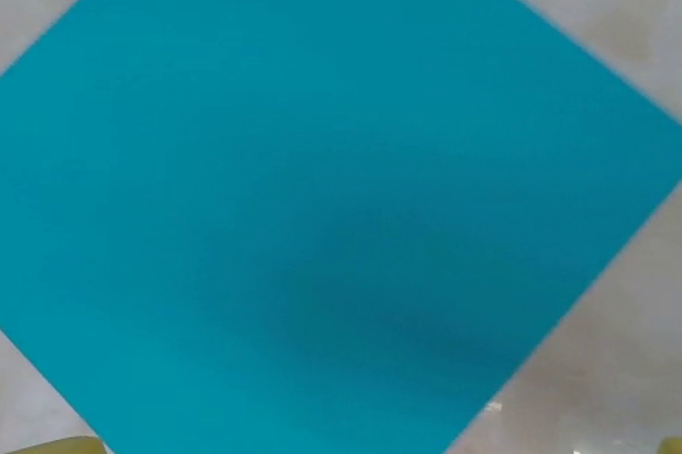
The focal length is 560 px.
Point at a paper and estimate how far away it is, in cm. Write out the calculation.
Position in the image: (310, 235)
Endpoints: (69, 10), (498, 389)
Apparent size = √((498 − 69)² + (389 − 10)²) = 572 px
Physical size ≈ 18.8 cm
Distance = focal length × physical size / apparent size = 560 × 18.8 / 572 = 18.4 cm
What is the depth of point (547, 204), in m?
0.17
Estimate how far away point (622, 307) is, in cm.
16.6
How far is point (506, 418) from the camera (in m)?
0.16
